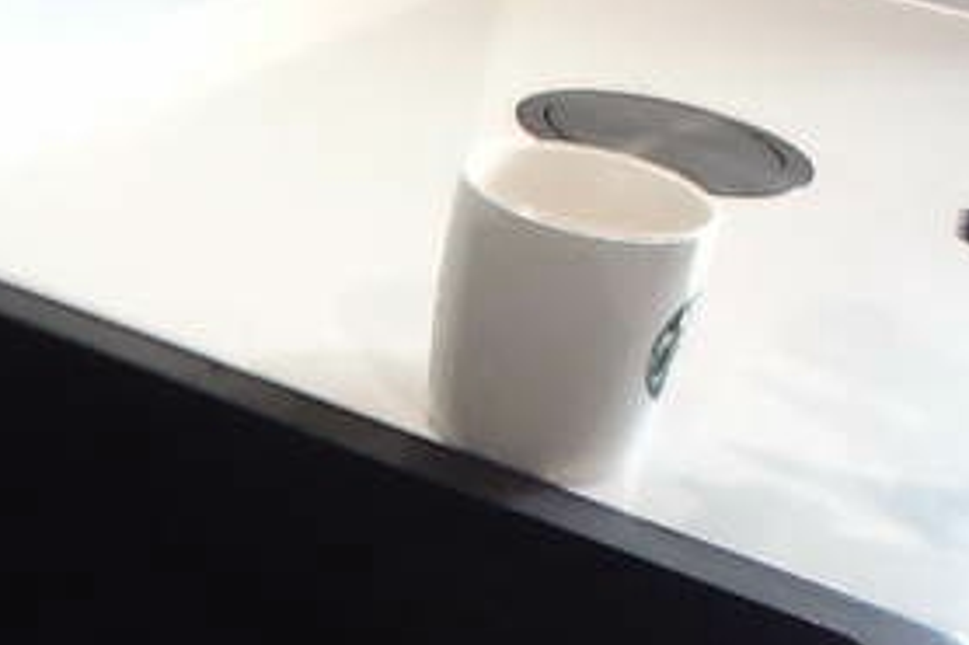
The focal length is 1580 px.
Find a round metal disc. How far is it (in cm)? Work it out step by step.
Pixel: (740, 162)
Opposite edges: (537, 94), (802, 181)
Size in pixels = sqrt((802 - 537)**2 + (181 - 94)**2) = 279 px
True size ~ 15.9 cm
Depth = focal length * true size / size in pixels = 1580 * 15.9 / 279 = 90.0 cm
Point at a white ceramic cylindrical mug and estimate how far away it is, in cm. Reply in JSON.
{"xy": [576, 252], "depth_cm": 49.3}
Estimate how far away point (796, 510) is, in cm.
53.6
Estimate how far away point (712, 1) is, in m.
1.230
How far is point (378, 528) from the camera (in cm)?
51.5
